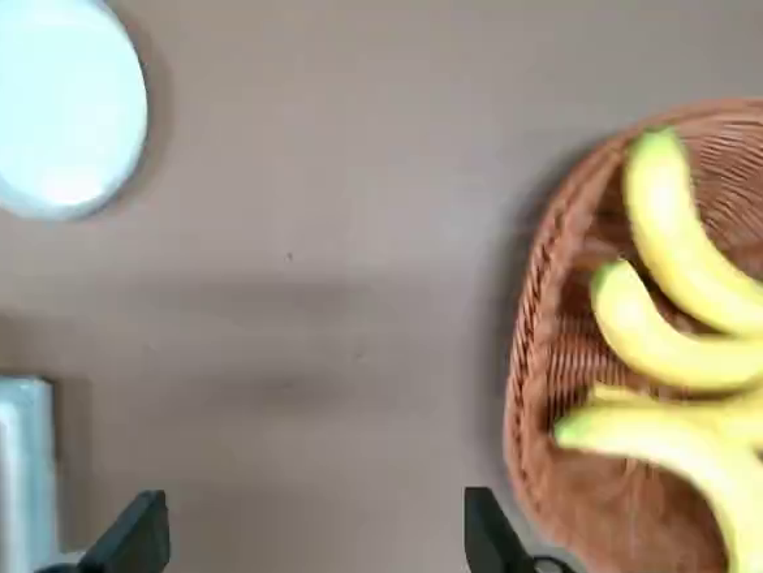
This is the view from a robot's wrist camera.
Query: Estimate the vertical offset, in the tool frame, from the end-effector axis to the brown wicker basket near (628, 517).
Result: 13.6 centimetres down.
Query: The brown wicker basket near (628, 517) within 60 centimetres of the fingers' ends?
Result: Yep.
